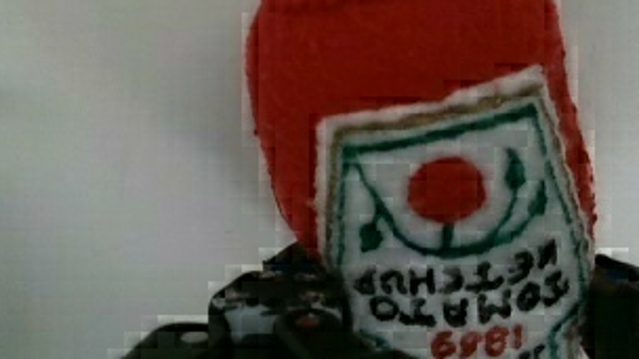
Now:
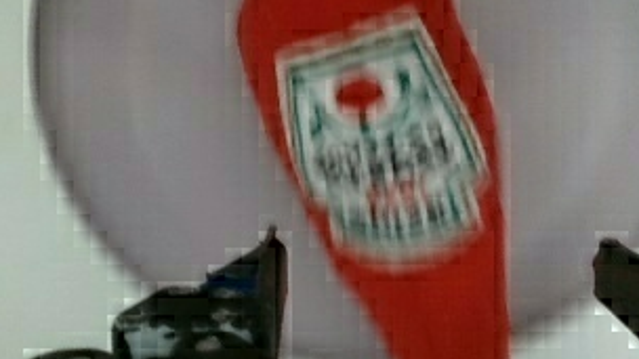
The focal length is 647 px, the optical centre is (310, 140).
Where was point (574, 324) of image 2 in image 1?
out of view
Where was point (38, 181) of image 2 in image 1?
out of view
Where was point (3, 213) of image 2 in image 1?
out of view
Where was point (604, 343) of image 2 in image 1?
out of view
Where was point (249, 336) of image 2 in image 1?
on the gripper
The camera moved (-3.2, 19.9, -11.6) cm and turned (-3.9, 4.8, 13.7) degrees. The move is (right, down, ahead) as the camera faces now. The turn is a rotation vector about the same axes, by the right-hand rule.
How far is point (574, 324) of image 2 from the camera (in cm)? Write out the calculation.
In image 1: out of view, so can't triangulate
Estimated depth: about 24.9 cm
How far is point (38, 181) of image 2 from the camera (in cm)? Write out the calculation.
In image 1: out of view, so can't triangulate
Estimated depth: about 24.0 cm
